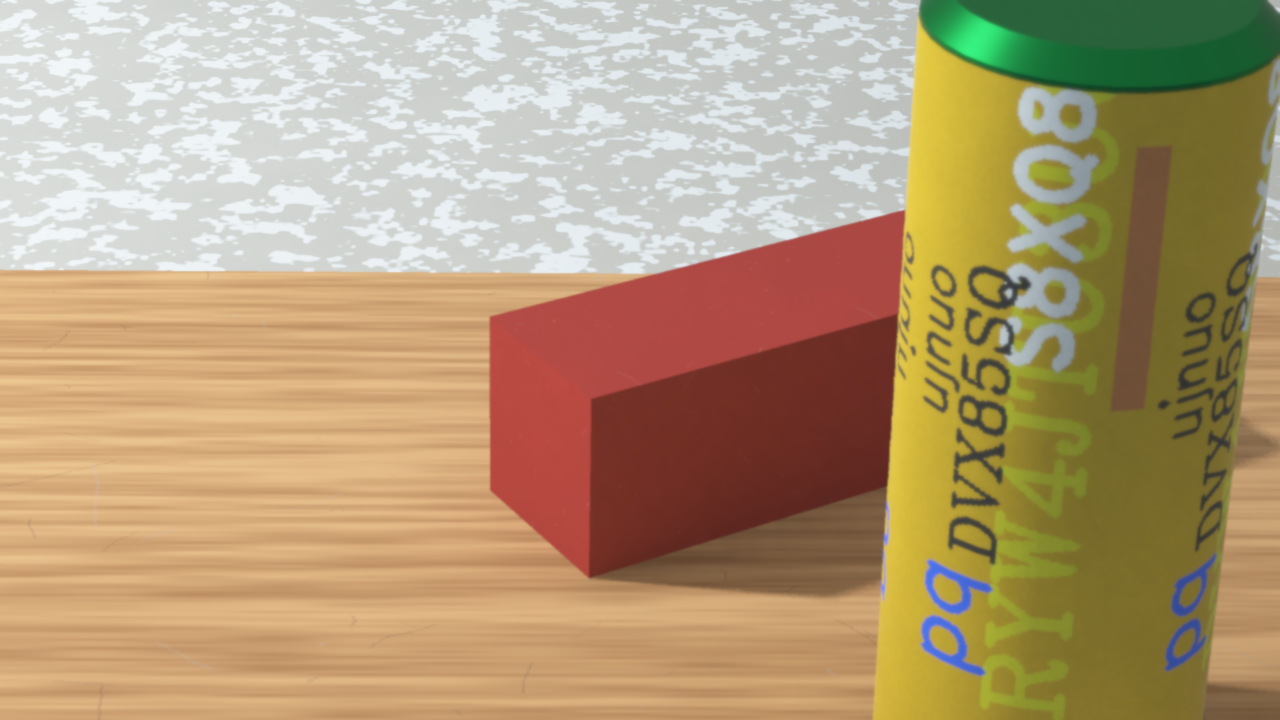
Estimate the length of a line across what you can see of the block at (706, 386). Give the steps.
Real span ≈ 5.2 cm
Edges: (676, 268), (743, 530)
Span in pixels = √((743 − 676)² + (530 − 268)²) = 270 px
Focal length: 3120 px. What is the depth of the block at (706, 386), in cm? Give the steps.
Depth = focal length × real span ÷ span in pixels = 3120 × 5.2 ÷ 270 = 60.1 cm
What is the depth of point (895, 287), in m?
0.58
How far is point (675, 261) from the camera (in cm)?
67.6
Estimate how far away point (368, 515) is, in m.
0.58
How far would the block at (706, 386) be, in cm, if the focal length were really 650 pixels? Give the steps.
Depth = focal length × real span ÷ span in pixels = 650 × 5.2 ÷ 270 = 12.5 cm
